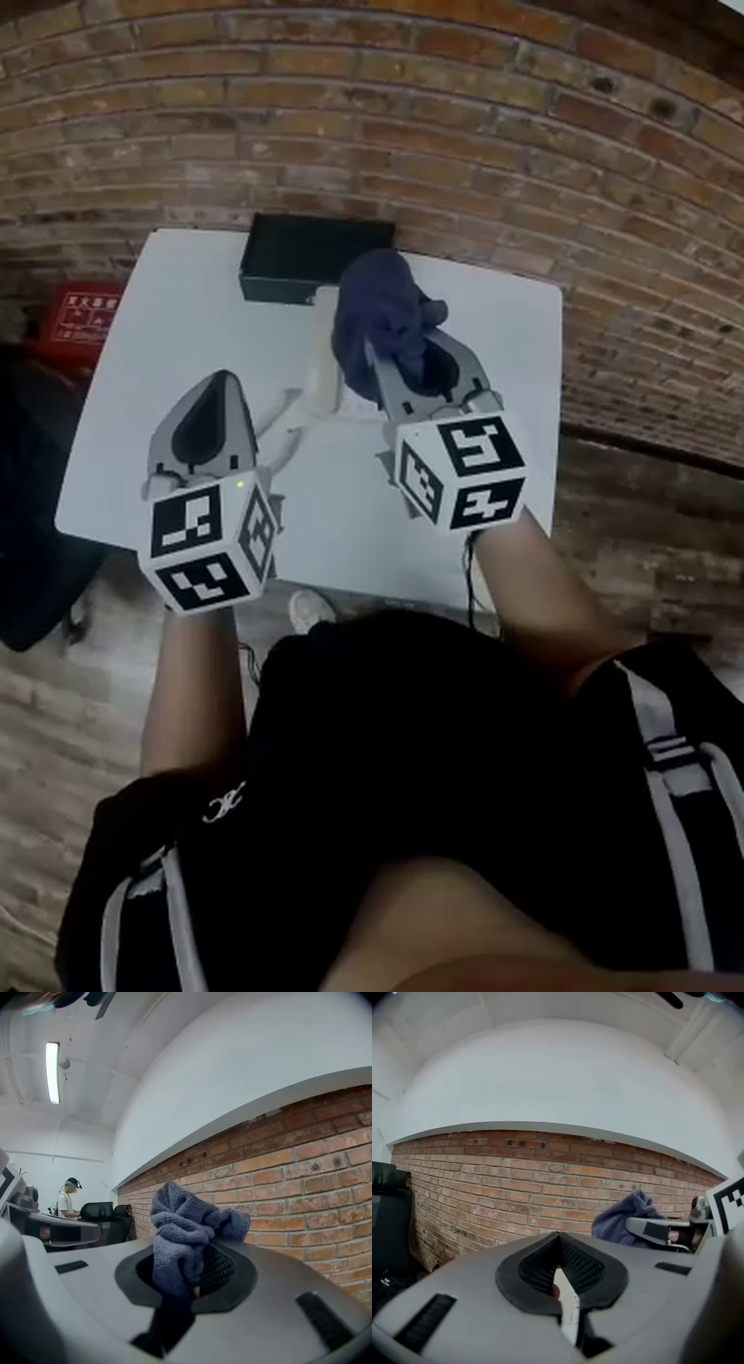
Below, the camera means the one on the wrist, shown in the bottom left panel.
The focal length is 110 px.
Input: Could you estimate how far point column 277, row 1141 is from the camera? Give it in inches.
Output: 12.8 in
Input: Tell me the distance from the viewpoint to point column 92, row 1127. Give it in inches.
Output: 88.2 in
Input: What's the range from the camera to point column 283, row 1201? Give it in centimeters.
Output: 30.0 cm
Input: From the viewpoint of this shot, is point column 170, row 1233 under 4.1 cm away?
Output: No
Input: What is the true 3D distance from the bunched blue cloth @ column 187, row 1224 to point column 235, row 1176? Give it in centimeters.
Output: 42.8 cm
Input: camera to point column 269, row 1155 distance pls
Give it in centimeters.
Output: 34.8 cm
